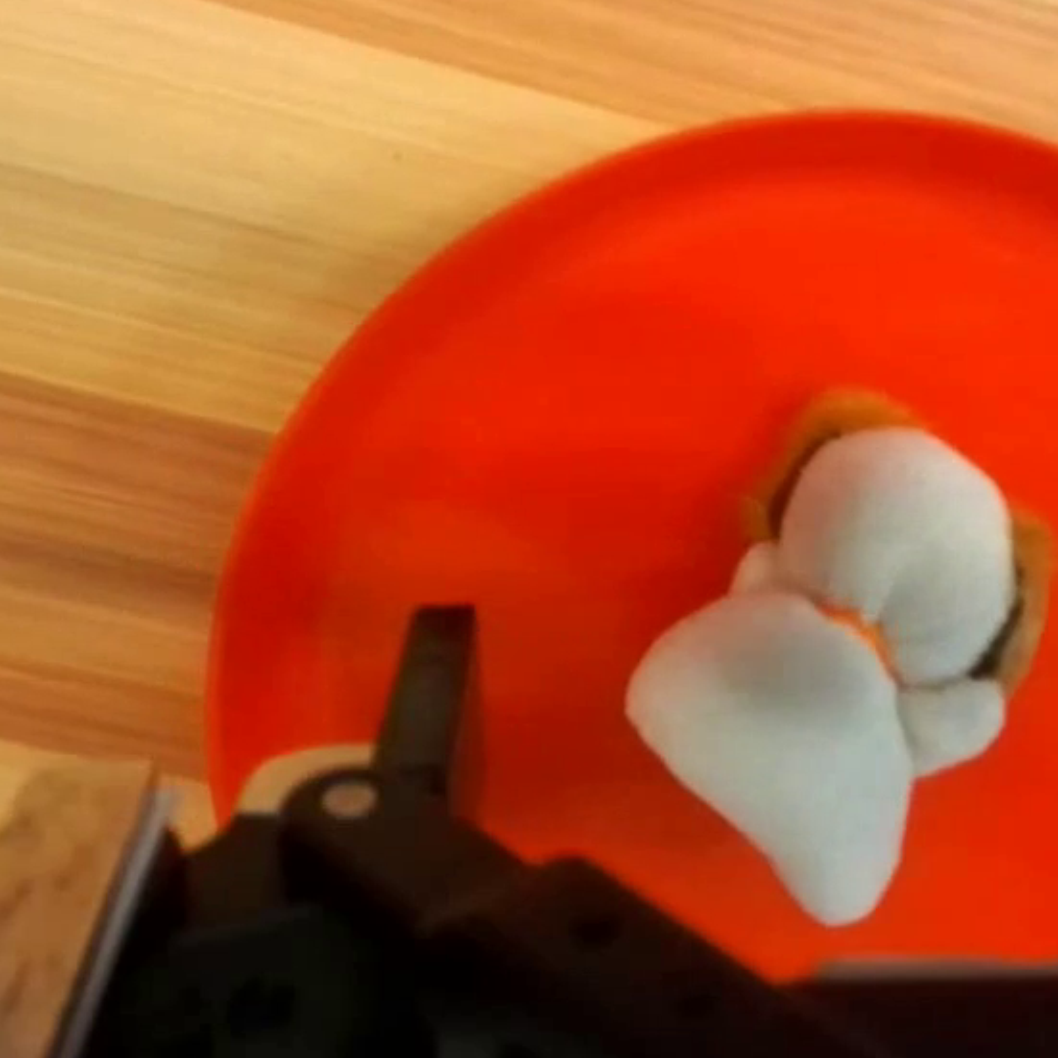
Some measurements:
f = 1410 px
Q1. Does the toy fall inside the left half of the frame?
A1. No.

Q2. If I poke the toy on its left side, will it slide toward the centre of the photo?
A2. No.

